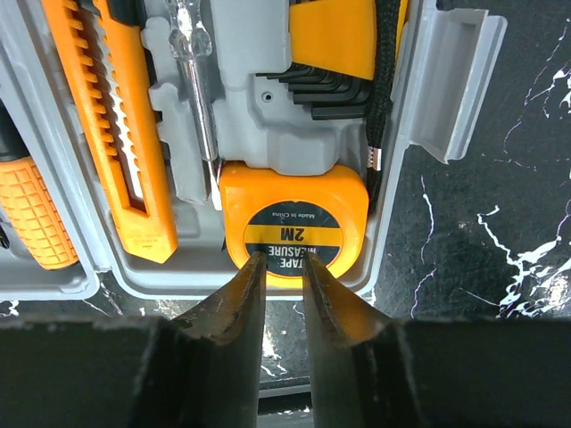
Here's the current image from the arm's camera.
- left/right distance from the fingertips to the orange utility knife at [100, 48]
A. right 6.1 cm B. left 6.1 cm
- B
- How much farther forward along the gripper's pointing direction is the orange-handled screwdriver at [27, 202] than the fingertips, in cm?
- 1.0 cm
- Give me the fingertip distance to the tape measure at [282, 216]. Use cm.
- 2.1 cm
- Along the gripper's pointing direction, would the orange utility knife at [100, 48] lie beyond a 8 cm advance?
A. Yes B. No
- B
